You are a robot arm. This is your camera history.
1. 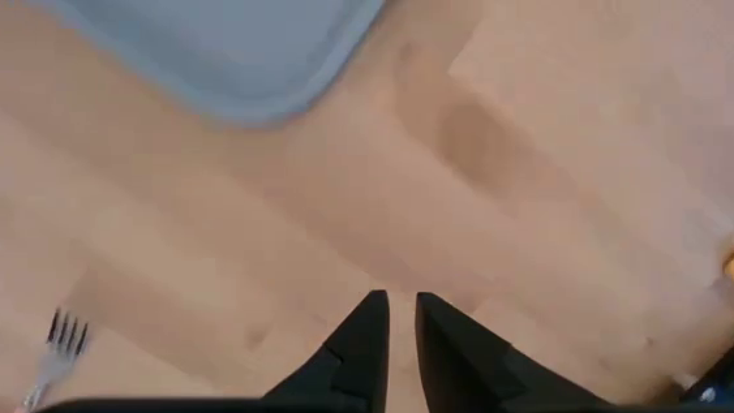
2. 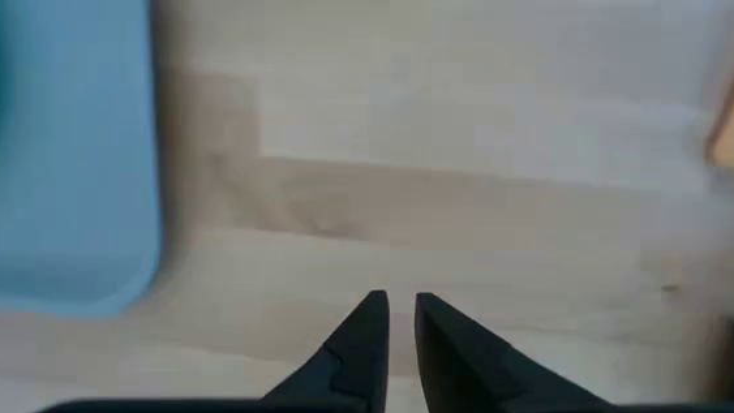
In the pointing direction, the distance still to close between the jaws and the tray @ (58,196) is 183 mm.
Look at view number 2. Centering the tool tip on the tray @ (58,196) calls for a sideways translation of 224 mm left.
